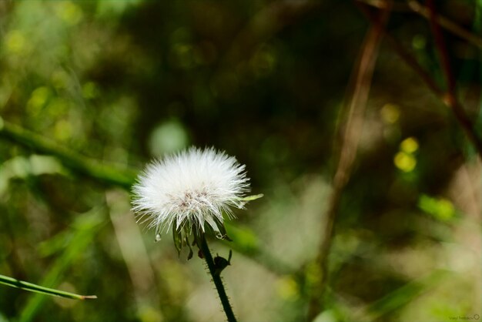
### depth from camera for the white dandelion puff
About 21.5 cm

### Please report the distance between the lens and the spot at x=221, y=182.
About 21.8 cm

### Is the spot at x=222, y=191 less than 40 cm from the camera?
Yes

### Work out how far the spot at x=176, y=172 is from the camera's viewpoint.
About 21.9 cm

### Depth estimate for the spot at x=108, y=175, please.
About 30.3 cm

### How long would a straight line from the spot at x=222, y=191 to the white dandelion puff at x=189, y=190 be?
About 0.9 cm

